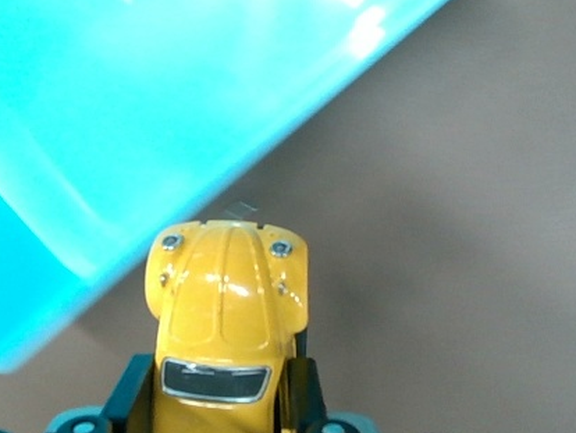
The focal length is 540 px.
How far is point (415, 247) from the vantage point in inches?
13.35

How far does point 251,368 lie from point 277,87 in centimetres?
20.6

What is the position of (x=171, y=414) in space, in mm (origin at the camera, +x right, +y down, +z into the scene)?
(-32, 53, 145)

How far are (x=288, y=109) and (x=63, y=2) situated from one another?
5.99 inches

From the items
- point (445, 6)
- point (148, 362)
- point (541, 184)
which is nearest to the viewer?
point (148, 362)

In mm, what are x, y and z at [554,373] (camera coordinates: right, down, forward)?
(169, 100, 354)

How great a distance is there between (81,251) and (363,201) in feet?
0.613

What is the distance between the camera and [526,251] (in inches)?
13.19

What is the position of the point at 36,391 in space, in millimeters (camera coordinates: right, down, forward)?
(-184, 128, 386)

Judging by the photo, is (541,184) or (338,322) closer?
(541,184)

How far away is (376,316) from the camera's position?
353 millimetres

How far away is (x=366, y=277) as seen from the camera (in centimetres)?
34.6

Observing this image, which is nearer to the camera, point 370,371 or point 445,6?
point 445,6

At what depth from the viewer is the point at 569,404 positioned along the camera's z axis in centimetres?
35.9

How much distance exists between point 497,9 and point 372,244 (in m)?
0.152

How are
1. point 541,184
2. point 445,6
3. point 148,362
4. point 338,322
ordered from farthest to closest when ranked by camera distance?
point 338,322 → point 541,184 → point 445,6 → point 148,362

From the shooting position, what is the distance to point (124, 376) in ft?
0.468

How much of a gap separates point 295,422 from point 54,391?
31.7 centimetres

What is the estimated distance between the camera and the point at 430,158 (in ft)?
1.064

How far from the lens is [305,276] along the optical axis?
0.157 metres

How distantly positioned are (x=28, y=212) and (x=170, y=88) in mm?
127

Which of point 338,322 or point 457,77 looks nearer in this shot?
point 457,77

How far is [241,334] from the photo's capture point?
0.150 metres
